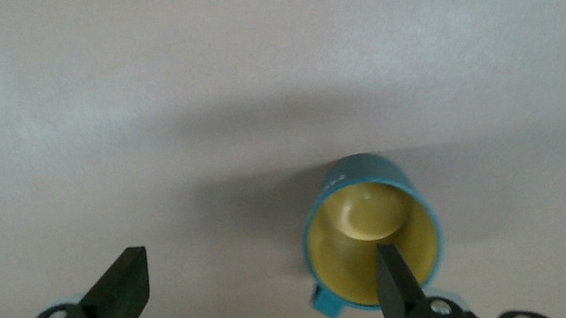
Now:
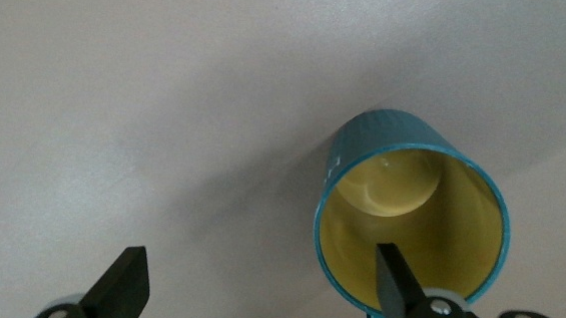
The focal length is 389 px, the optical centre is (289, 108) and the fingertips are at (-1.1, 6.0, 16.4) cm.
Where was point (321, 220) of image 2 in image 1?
[312, 222]
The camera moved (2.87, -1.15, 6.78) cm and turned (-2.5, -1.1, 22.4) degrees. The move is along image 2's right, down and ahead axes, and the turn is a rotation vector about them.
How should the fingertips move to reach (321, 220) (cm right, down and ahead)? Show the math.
Same point in image 1: (312, 222)
Lens distortion: small
With the camera's turn undone = (312, 222) rotated by (2.5, 1.1, -22.4) degrees = (357, 186)
Parallax in x = 357 - 321 = 36 px
Pixels from centre = 357 - 289 = 68 px
Depth = (focal length * move right - pixels from centre * move ahead) / parallax = (389 * 2.87 - 68 * 6.78) / 36 = (1116.43 - 461.04) / 36 = 655.39 / 36 = 18.2 cm
Right of the camera = (x - centre x) * depth / focal length = (321 - 289) * 18.2 / 389 = 1.5 cm
Down from the camera = (y - centre y) * depth / focal length = (220 - 108) * 18.2 / 389 = 5.2 cm
Offset = (right, down, depth) - fingertips = (1.5, 5.2, 18.2) - (-1.1, 6.0, 16.4) = (2.6, -0.8, 1.8) cm
Would closing now pinch that exact spot? no
